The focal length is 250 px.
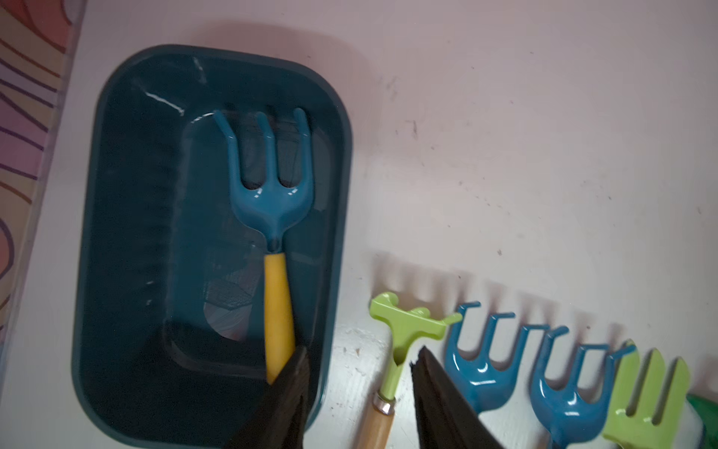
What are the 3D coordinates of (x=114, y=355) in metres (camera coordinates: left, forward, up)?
(0.183, 0.187, -0.094)

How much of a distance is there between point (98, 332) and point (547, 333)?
0.36 m

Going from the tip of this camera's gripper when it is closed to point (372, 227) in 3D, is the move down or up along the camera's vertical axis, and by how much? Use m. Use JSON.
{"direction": "up", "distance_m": 0.046}

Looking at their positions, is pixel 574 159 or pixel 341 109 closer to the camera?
pixel 341 109

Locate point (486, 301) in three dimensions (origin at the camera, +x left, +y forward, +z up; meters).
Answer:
(-0.119, 0.236, -0.070)

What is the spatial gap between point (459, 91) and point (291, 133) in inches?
6.22

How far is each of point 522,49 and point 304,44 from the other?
202 millimetres

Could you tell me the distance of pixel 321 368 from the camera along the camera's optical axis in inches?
7.03

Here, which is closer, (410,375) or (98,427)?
(98,427)

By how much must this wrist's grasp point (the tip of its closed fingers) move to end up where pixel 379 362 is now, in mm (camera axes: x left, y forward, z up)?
(-18, 139, -72)

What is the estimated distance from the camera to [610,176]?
238 millimetres

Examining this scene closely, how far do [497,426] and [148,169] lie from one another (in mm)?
374

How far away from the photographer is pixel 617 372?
0.779 feet

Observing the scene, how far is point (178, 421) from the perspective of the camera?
18.6cm

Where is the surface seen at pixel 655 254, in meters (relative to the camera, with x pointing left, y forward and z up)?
(-0.284, 0.240, -0.029)

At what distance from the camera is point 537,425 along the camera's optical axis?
0.789 ft

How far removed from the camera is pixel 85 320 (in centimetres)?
16.5

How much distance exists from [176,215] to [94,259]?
0.07 m

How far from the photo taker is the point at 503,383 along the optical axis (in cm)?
23.2

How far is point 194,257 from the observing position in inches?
8.97

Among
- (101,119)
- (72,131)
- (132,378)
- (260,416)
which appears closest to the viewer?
(260,416)

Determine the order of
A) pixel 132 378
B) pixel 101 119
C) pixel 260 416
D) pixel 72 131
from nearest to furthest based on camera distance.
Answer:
pixel 260 416, pixel 101 119, pixel 132 378, pixel 72 131

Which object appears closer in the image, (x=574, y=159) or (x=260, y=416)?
(x=260, y=416)

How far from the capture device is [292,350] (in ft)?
0.71

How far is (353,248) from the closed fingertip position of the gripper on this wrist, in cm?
14.0

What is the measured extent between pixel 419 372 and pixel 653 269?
0.30 m

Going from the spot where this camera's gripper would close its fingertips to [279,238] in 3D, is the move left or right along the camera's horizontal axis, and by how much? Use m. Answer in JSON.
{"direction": "left", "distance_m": 0.071}
